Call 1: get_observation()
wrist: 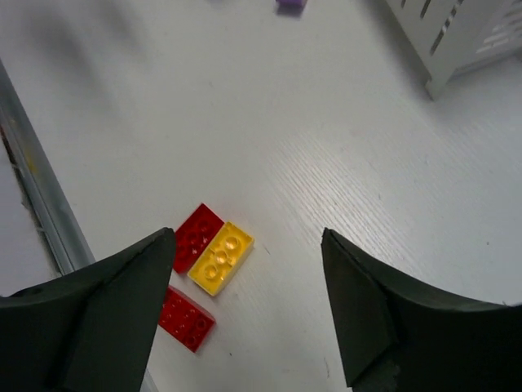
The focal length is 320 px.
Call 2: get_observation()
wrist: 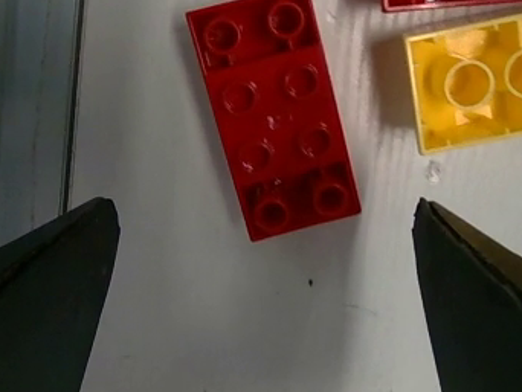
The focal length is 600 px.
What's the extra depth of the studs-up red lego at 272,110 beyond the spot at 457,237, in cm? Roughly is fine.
4 cm.

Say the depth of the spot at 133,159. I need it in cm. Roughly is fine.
18 cm.

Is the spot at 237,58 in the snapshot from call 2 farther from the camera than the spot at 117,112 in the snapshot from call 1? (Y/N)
N.

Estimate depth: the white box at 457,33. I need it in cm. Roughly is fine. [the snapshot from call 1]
26 cm.

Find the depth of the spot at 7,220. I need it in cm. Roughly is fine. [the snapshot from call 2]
18 cm.

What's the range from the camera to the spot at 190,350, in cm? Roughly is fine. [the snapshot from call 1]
30 cm.

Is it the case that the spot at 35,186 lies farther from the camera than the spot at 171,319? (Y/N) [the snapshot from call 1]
Y.

